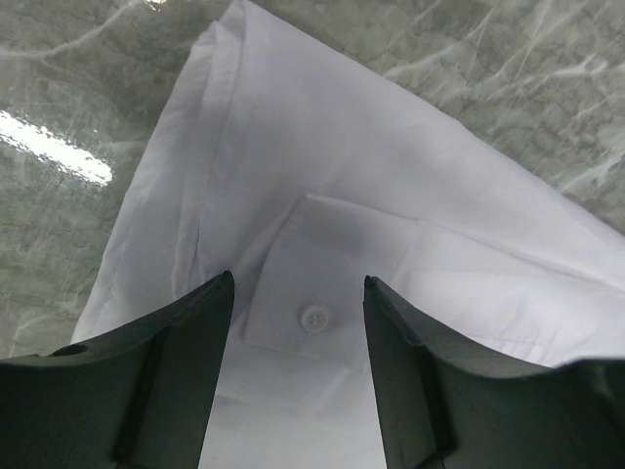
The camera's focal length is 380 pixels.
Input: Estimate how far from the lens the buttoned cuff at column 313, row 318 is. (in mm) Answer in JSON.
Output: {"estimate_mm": 163}
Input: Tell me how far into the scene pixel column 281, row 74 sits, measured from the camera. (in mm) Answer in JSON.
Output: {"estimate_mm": 124}
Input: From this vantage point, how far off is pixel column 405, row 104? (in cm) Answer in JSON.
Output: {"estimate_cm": 14.1}
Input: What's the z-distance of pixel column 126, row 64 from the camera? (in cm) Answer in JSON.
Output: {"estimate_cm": 11.2}
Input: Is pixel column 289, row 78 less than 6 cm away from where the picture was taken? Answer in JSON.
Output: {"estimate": false}
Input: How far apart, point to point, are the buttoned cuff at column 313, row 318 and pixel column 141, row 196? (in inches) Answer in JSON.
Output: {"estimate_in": 3.3}
